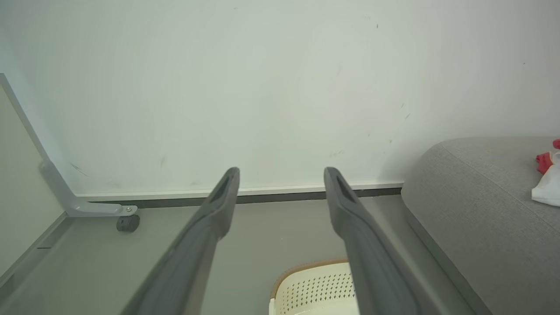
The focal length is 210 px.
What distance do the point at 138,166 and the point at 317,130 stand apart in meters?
0.57

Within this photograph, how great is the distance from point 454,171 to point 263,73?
0.56m

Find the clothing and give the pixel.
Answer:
(547,183)

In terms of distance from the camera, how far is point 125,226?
0.61 meters

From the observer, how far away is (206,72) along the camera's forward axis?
1.740 feet

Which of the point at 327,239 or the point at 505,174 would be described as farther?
the point at 327,239

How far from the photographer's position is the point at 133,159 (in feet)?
2.07

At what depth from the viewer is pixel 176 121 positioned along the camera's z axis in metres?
0.59

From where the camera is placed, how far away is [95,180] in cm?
64.7

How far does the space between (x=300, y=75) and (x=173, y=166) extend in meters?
0.47

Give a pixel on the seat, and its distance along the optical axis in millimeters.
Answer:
[472,197], 469 millimeters

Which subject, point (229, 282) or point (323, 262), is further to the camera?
point (229, 282)

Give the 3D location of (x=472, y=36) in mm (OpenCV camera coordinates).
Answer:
(556, -379, 559)

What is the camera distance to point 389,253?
0.07 metres

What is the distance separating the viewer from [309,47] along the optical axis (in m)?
0.53

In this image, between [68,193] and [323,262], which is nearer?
[323,262]

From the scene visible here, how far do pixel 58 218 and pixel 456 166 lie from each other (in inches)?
43.45

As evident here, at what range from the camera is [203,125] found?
60.5 cm

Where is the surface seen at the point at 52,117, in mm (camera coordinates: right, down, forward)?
(-612, -135, 530)
